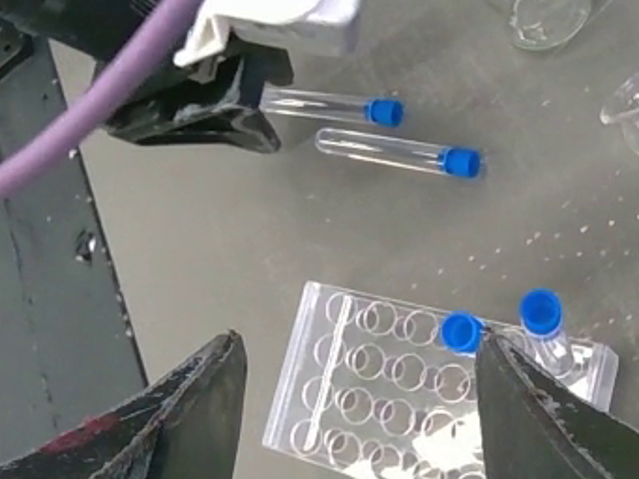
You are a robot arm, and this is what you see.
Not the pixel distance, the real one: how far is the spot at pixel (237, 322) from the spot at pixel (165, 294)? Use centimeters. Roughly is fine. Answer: Roughly 5 centimeters.
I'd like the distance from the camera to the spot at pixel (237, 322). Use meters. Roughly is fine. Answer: Looks like 0.38 meters.
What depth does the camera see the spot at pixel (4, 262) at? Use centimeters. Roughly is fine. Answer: It's about 47 centimeters away.
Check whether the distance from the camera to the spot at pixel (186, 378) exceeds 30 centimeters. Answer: No.
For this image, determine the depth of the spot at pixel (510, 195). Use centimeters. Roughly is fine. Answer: It's roughly 33 centimeters from the lens.
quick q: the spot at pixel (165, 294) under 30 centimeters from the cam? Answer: No.
